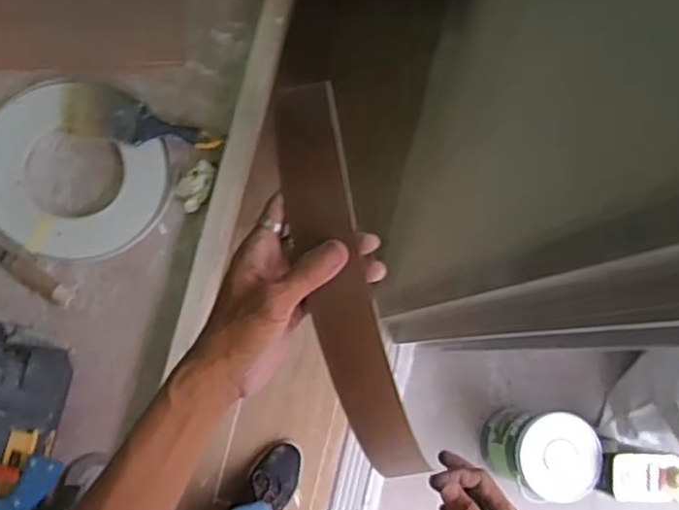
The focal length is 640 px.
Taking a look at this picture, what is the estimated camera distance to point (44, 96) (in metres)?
0.96

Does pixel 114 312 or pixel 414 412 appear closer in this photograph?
pixel 114 312

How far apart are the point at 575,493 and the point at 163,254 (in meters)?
0.94

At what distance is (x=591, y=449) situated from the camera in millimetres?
1280

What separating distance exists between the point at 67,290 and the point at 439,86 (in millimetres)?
918

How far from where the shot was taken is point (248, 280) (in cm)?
41.6

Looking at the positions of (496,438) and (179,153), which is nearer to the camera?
(179,153)

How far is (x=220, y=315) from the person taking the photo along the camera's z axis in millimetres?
410

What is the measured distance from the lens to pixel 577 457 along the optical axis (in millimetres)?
1289

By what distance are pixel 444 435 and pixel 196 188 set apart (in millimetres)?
858

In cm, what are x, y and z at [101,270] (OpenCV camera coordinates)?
(-37.0, 2.6, 97.2)

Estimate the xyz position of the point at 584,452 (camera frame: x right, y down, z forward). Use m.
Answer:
(0.487, 0.397, 1.286)

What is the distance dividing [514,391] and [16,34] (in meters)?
1.23

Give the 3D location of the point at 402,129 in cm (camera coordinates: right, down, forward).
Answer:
(13.8, -27.9, 147.4)

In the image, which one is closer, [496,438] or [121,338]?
[121,338]

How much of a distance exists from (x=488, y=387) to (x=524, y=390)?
0.08 m

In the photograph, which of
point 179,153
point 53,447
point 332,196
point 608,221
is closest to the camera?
point 332,196

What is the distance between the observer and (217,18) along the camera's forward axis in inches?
42.13

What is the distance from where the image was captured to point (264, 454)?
131.6 centimetres

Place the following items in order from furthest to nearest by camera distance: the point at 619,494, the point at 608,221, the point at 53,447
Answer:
the point at 619,494
the point at 53,447
the point at 608,221

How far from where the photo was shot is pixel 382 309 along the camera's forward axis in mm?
1384

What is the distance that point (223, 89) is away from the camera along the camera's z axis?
3.519 feet

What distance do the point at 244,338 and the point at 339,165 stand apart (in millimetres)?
131
